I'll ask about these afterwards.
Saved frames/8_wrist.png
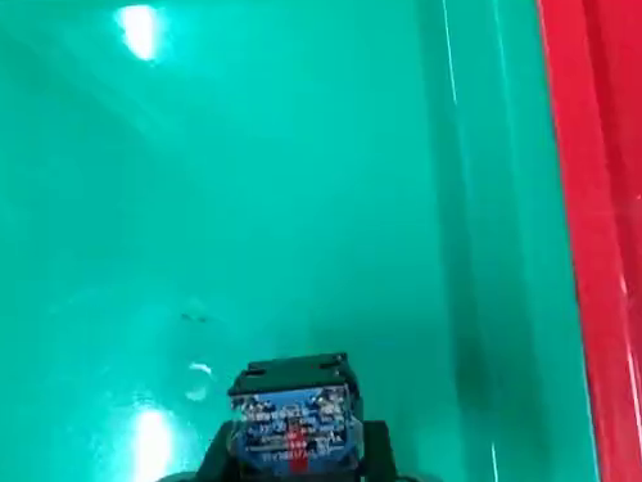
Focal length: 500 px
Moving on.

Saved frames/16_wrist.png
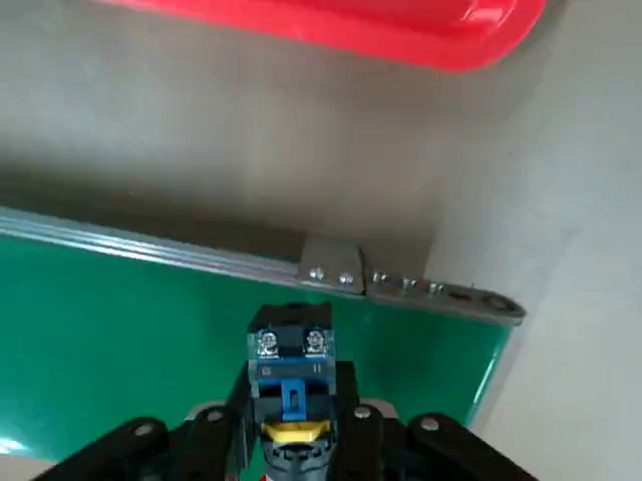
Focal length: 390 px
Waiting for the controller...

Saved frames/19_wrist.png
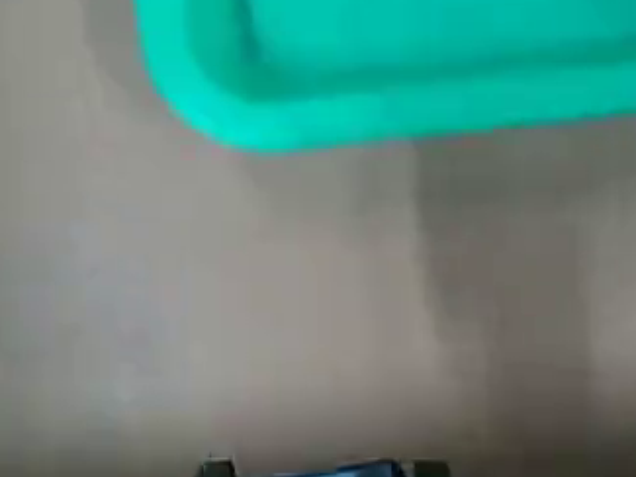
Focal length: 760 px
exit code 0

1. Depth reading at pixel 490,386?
roughly 26cm
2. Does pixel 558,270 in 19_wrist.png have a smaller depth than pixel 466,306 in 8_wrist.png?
no
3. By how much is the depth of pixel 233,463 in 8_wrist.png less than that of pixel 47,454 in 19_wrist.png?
15cm
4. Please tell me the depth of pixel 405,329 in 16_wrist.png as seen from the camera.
roughly 19cm
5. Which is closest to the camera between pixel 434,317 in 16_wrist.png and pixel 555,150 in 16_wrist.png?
pixel 434,317 in 16_wrist.png
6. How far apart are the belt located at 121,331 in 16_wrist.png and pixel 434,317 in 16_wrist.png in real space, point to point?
roughly 16cm
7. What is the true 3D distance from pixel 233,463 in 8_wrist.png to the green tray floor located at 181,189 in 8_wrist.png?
roughly 12cm
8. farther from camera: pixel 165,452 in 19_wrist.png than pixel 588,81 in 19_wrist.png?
yes
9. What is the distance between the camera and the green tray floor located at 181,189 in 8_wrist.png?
roughly 20cm
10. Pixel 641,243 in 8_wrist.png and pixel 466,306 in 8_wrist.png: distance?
roughly 7cm
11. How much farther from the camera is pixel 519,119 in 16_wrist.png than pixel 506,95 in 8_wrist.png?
6cm
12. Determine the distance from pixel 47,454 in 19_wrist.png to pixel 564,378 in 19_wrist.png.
roughly 18cm
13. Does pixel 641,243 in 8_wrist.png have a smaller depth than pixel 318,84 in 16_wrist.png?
yes
